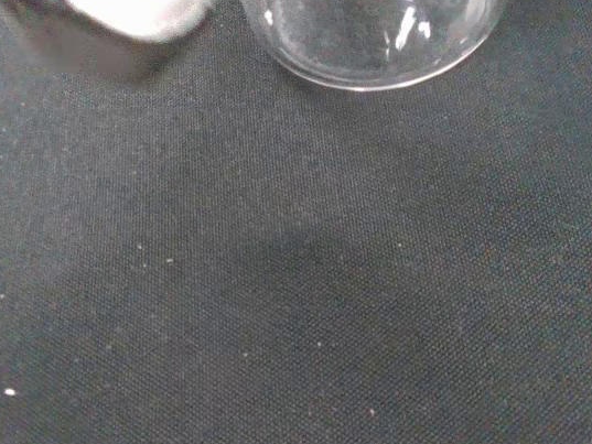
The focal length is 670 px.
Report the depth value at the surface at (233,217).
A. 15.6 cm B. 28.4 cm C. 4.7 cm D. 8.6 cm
A.
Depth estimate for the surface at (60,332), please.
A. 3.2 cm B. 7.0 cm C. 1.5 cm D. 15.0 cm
D.
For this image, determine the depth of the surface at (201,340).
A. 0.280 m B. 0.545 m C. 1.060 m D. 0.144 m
D.
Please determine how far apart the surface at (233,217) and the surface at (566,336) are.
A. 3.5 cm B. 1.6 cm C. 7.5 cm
C.
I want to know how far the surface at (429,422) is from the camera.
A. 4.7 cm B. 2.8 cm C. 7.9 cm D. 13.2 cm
D.
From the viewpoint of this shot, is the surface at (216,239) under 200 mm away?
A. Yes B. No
A.
